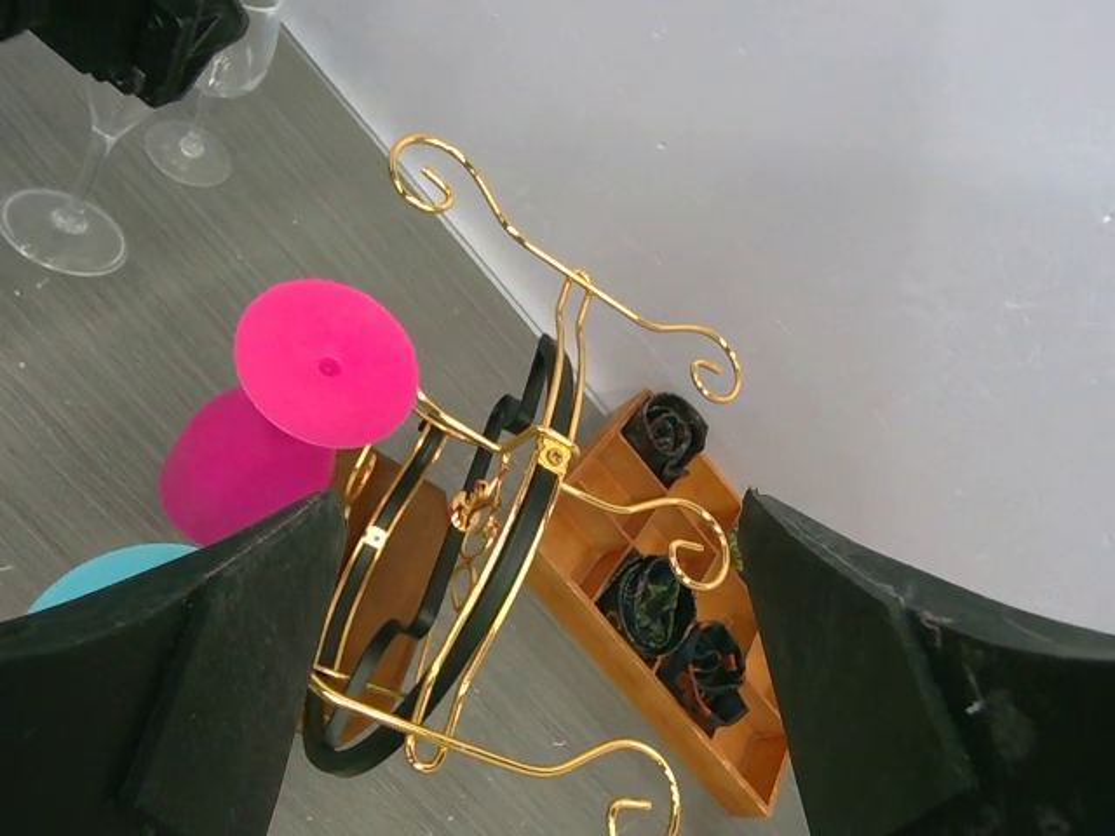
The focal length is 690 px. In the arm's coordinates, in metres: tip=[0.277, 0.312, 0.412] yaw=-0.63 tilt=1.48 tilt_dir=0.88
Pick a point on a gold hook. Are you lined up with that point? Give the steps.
Gold hook: pixel (412, 730)
Going straight down, the gripper lands at: (184, 740)
Offset right in the picture ≈ 0.038 m
Offset up in the picture ≈ -0.023 m
Picture right, in the arm's axes = (cos(yaw), sin(yaw)) = (cos(-0.63), sin(-0.63)) = (0.808, -0.589)
Picture up, in the arm's axes = (-sin(yaw), cos(yaw)) = (0.589, 0.808)
Move = offset right × picture right + offset up × picture up = 0.038 × (0.808, -0.589) + (-0.023) × (0.589, 0.808) = (0.017, -0.041) m
New position = tip + move = (0.277, 0.312) + (0.017, -0.041) = (0.294, 0.271) m
Length of the move = √(0.017² + (-0.041)²) = 0.044 m
Lined up (within 0.02 m)? 0.044 ≥ 0.02, so no
